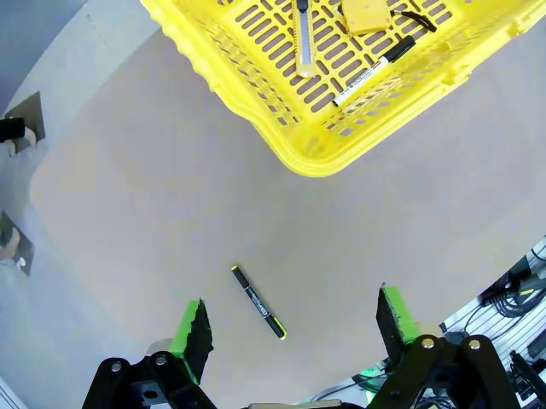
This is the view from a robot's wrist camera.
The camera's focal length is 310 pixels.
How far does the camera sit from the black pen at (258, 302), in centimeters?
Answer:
Around 41.9 cm.
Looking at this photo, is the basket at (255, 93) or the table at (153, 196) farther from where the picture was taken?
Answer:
My answer is the table.
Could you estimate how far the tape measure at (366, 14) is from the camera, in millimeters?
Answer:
Its depth is about 304 mm.
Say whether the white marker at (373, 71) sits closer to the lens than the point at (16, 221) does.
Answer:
yep
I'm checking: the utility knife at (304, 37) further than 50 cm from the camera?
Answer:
nope
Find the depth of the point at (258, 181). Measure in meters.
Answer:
I'd say 0.389 m.
